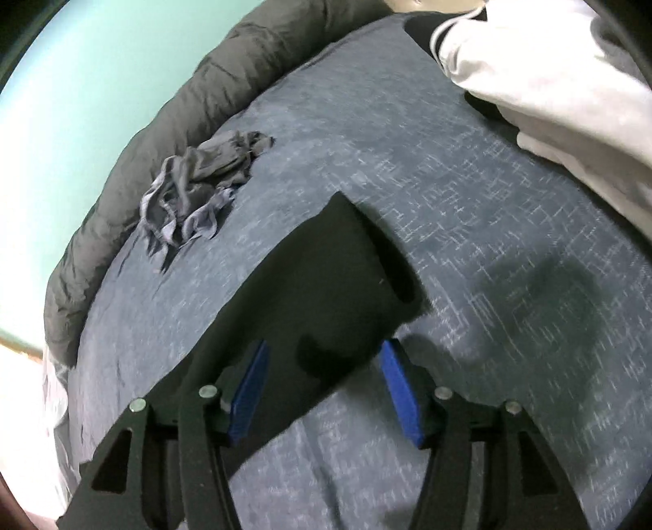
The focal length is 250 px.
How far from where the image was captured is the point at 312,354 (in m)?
0.149

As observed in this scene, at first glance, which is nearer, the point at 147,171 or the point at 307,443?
the point at 307,443

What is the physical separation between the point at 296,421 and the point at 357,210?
0.153m

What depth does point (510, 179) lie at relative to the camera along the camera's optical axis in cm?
13.1

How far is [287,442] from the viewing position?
14.5 cm

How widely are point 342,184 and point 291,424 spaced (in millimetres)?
201

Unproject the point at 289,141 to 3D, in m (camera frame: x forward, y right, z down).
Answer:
(0.304, -0.048, -0.184)

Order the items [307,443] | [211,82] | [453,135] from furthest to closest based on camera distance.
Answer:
[211,82] → [453,135] → [307,443]

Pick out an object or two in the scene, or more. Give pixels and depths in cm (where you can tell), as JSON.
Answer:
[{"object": "white garment", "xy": [550, 82]}, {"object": "rolled dark-grey duvet", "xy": [163, 135], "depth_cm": 47.3}, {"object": "crumpled grey-blue garment", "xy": [196, 188], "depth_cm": 28.6}]

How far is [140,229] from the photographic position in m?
0.295

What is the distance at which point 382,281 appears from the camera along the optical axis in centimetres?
13.6

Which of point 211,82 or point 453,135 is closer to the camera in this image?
point 453,135

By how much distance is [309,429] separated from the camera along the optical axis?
14.2 cm

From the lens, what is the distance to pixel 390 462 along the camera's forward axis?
109mm

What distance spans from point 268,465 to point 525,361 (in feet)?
0.602

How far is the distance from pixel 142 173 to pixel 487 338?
30.31 inches

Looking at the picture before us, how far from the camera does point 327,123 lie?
278 mm

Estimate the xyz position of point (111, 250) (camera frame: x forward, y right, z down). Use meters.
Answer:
(0.569, -0.675, -0.079)
